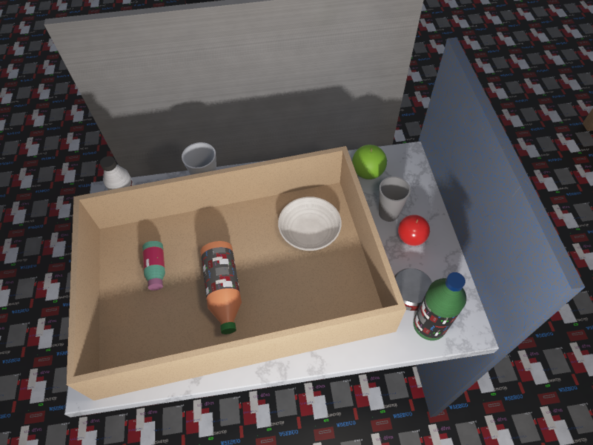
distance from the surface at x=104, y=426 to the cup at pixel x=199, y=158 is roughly 0.93 m
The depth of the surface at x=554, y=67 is 2.32 m.
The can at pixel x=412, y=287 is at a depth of 0.97 m.
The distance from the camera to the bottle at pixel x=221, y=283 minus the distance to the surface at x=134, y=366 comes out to 0.13 m.
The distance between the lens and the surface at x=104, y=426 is 1.49 m.
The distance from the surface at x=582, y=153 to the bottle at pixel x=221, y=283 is 1.79 m.
